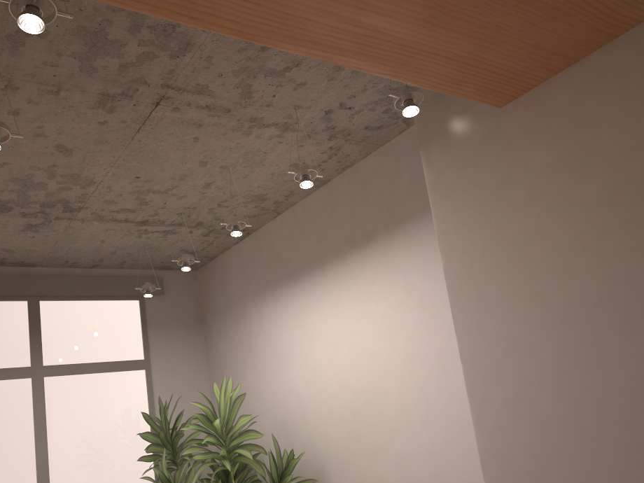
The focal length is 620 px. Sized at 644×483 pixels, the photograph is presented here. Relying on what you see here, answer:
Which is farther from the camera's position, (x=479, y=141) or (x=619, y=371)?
(x=479, y=141)

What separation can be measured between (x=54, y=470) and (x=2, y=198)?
246cm

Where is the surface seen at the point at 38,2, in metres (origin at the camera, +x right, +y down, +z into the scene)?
(-0.83, -0.70, 1.87)

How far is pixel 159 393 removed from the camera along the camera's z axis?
19.1ft

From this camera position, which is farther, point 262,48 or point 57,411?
point 57,411

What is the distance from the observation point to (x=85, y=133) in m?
3.44

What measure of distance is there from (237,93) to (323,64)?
0.48 m

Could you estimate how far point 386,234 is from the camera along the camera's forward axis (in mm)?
4119

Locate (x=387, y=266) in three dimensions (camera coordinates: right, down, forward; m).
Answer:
(0.43, 0.17, 4.09)

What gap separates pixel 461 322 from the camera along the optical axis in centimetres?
264

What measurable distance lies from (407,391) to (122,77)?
2451mm

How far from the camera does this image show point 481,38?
205 centimetres

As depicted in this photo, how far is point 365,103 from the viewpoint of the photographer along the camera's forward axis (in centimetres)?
362

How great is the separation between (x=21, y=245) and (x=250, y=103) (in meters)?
2.68

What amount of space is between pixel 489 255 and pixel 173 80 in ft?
5.67

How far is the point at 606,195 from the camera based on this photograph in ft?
7.10

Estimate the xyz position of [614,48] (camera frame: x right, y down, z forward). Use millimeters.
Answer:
(991, -649, 2183)

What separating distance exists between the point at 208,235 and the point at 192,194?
98 centimetres

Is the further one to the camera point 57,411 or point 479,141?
point 57,411

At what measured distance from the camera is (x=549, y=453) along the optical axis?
7.42 ft

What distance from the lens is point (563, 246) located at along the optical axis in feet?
7.49

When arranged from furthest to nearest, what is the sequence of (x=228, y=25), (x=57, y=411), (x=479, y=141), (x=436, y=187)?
(x=57, y=411), (x=436, y=187), (x=479, y=141), (x=228, y=25)

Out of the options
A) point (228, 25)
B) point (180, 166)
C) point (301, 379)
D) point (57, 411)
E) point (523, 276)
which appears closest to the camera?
point (228, 25)
